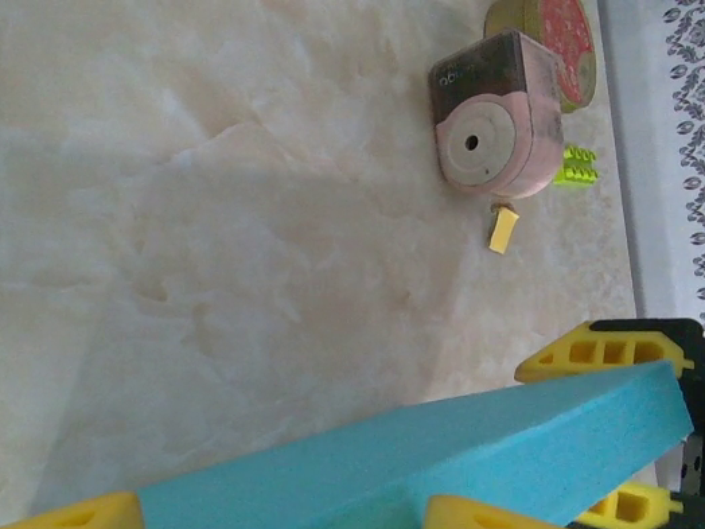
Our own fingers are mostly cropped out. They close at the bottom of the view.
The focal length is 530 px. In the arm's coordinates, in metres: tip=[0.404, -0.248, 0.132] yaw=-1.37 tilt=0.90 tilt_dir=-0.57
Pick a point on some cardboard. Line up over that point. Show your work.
Cardboard: pixel (324, 508)
Going straight down, the gripper lands at: (283, 520)
Gap right in the image ~ 0.003 m
Gap up in the image ~ 0.004 m
Image right, in the arm's axes = (cos(yaw), sin(yaw)) = (cos(-1.37), sin(-1.37)) = (0.199, -0.980)
Image up, in the arm's axes = (-sin(yaw), cos(yaw)) = (0.980, 0.199)
Move = gap right * image right + gap up * image up = 0.003 * (0.199, -0.980) + 0.004 * (0.980, 0.199) = (0.005, -0.002) m
Target = tip + move = (0.404, -0.248) + (0.005, -0.002) = (0.409, -0.250) m
Length of the move = sqrt(0.005**2 + (-0.002)**2) = 0.005 m
Already lined up (within 0.02 m)? 0.005 < 0.02, so yes
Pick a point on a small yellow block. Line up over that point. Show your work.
Small yellow block: pixel (505, 225)
Going straight down, the gripper lands at: (283, 520)
Gap right in the image ~ 0.283 m
Gap up in the image ~ 0.143 m
Image right, in the arm's axes = (cos(yaw), sin(yaw)) = (cos(-1.37), sin(-1.37)) = (0.199, -0.980)
Image up, in the arm's axes = (-sin(yaw), cos(yaw)) = (0.980, 0.199)
Move = gap right * image right + gap up * image up = 0.283 * (0.199, -0.980) + 0.143 * (0.980, 0.199) = (0.196, -0.249) m
Target = tip + move = (0.404, -0.248) + (0.196, -0.249) = (0.600, -0.497) m
Length of the move = sqrt(0.196**2 + (-0.249)**2) = 0.317 m
Already lined up (within 0.02 m)? 0.317 >= 0.02, so no
